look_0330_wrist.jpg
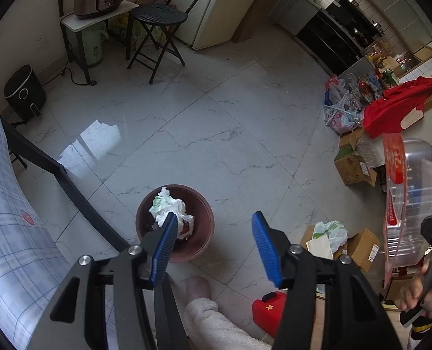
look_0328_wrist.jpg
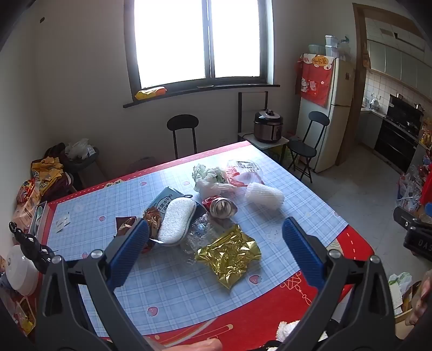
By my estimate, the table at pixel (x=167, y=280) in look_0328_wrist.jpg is 13.1 inches from the camera.
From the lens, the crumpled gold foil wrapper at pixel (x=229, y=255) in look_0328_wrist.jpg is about 14.4 inches away.
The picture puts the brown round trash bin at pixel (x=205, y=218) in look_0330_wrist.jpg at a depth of 24.5 inches.
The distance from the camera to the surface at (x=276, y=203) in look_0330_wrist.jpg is 40.0 inches.
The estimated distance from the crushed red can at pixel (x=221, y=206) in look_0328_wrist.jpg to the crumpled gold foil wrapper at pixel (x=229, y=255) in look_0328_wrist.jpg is 4.9 inches.
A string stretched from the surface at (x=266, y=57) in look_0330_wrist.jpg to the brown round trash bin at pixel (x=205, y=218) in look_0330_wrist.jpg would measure 66.4 inches.
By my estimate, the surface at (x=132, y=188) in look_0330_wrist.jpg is 29.7 inches from the camera.
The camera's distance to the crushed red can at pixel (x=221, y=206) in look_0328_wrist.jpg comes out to 16.2 inches.
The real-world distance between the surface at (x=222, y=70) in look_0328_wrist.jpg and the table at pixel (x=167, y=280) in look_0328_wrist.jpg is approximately 67.0 inches.
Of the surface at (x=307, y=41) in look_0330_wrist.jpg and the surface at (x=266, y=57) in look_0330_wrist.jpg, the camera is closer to the surface at (x=266, y=57) in look_0330_wrist.jpg.
